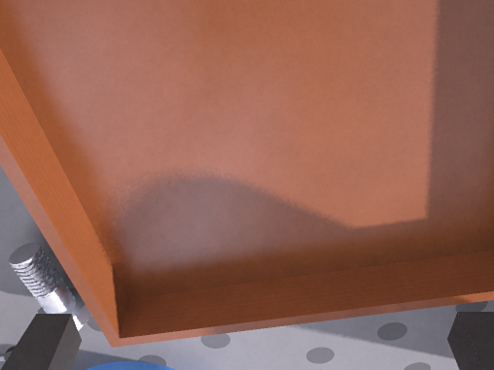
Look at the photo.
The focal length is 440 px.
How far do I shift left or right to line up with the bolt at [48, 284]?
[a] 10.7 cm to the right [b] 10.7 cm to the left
b

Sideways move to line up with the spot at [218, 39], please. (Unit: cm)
1.7 cm to the left

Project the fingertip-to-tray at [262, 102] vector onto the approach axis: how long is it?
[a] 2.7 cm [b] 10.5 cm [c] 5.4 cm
b

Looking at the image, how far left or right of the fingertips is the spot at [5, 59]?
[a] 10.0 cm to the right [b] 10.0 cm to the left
b

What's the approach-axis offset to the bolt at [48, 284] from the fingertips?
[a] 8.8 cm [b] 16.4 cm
a

